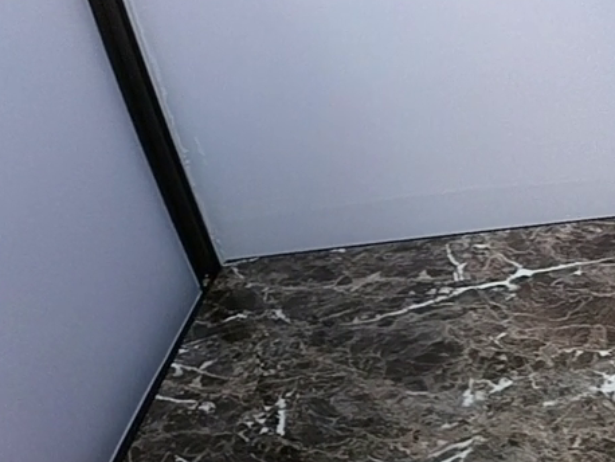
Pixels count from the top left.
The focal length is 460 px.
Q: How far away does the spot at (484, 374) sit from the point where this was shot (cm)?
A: about 33.7 centimeters
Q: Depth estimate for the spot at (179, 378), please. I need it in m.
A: about 0.419 meters
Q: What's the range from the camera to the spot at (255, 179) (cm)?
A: about 56.6 centimeters
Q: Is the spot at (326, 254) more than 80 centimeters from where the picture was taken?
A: nope
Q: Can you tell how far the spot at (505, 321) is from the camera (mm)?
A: about 382 millimeters
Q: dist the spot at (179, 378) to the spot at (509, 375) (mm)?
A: about 301 millimeters
